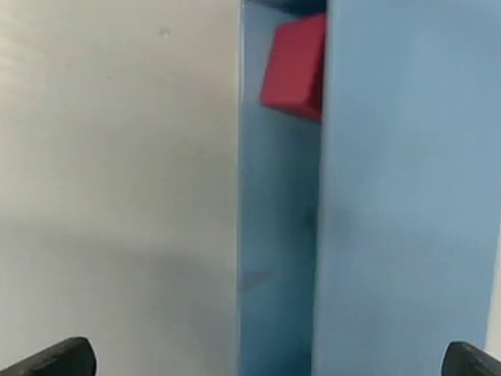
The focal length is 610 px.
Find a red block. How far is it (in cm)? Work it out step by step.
Location: (294, 75)
Opposite edges: (291, 112), (296, 21)
Size in the image = √((296 - 291)² + (112 - 21)²) = 91 px
Actual size ≈ 3.1 cm
Depth = focal length × actual size / size in the image = 610 × 3.1 / 91 = 20.8 cm
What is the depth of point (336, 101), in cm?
17.0
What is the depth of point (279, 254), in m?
0.254
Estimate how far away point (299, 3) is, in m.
0.219
